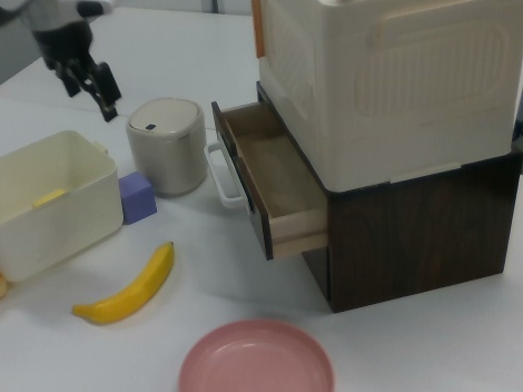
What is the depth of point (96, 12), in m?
0.84
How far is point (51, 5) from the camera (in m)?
0.83
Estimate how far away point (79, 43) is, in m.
0.89
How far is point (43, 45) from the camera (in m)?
0.88
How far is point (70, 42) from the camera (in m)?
0.88
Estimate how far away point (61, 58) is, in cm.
89.1
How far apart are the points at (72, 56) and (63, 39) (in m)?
0.03
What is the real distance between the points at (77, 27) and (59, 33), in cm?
2.5
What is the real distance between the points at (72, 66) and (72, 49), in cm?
4.2
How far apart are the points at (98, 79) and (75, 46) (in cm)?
5.2
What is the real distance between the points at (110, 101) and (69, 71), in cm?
7.0
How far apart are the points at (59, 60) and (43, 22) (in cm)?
6.6
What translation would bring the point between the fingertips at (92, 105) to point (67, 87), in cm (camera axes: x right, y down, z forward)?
-3.9, -2.7, 0.8
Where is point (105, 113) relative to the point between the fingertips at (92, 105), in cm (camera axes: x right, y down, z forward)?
2.4, 1.5, -4.5
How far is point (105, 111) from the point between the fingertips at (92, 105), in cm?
5.4
